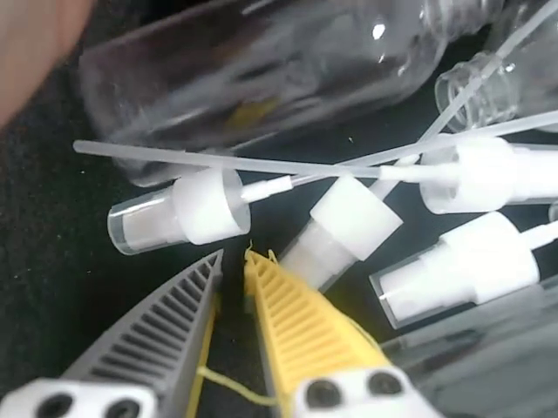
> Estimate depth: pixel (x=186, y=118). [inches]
5.4
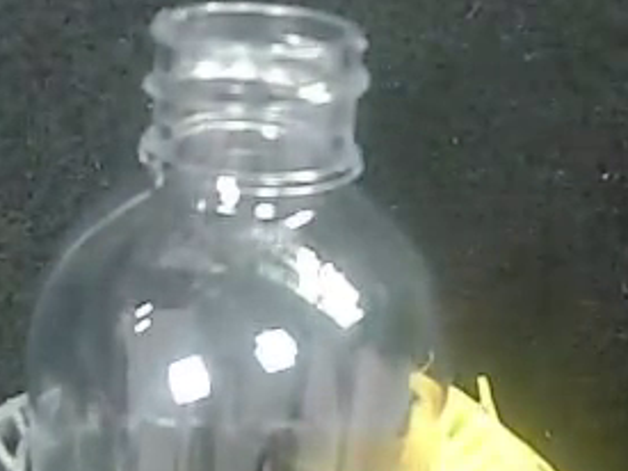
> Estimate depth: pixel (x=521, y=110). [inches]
5.8
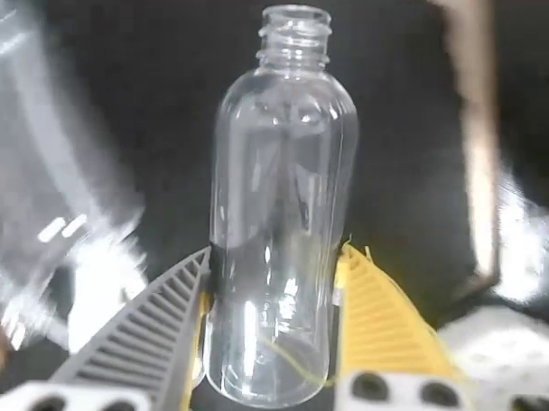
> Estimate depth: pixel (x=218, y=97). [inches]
6.6
